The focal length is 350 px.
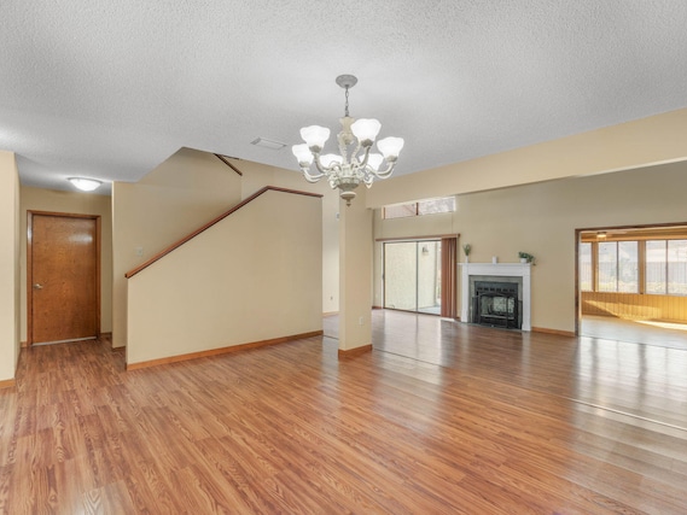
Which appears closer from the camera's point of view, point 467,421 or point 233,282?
point 467,421

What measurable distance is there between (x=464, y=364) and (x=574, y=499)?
2699 millimetres

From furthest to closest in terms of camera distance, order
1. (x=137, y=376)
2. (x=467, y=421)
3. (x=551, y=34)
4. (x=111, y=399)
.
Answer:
(x=137, y=376) → (x=111, y=399) → (x=467, y=421) → (x=551, y=34)

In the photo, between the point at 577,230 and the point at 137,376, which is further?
the point at 577,230

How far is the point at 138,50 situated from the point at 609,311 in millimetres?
10720

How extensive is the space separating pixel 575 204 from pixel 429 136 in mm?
4480

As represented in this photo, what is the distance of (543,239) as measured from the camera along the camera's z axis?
263 inches

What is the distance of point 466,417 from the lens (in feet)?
10.1

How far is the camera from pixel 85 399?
11.8 ft

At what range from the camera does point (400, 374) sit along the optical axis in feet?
14.1

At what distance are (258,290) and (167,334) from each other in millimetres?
1472

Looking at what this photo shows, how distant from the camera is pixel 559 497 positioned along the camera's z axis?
79.2 inches

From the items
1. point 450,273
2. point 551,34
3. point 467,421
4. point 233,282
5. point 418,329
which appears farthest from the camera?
point 450,273

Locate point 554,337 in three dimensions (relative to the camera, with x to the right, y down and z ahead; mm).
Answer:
(3914, 1474, 6266)

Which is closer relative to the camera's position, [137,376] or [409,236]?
[137,376]

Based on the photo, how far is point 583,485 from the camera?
2.12 metres

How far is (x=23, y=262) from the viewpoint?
567 cm

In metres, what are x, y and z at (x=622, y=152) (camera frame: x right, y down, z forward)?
(2.51, -0.94, 3.02)

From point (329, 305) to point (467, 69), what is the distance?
24.4 ft

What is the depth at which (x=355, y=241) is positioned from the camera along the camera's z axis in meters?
5.36

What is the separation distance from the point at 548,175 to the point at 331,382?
3260 millimetres

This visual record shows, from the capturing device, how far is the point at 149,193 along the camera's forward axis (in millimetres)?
5942

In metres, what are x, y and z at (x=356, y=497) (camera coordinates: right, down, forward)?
(0.08, 1.43, 2.06)
